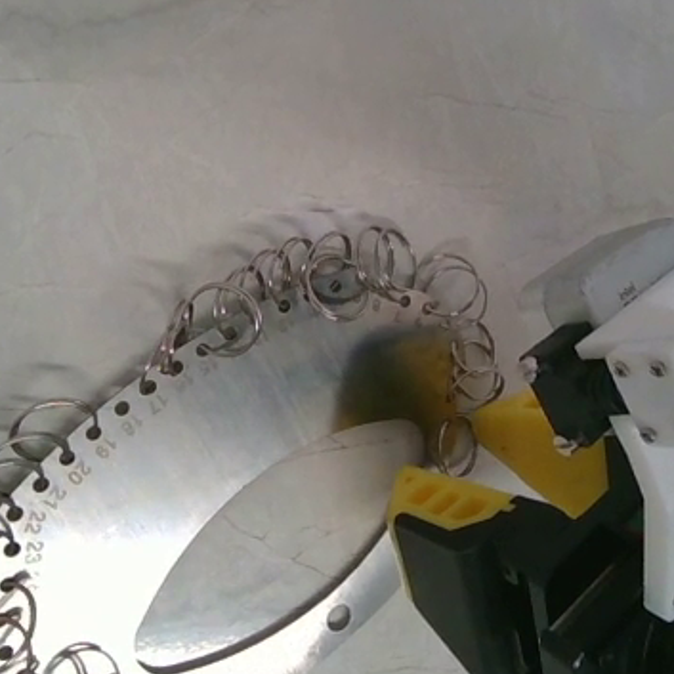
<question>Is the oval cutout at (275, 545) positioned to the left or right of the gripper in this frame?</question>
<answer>With the gripper as reference, the oval cutout at (275, 545) sits to the left.</answer>
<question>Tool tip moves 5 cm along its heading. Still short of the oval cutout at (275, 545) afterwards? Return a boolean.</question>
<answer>True</answer>
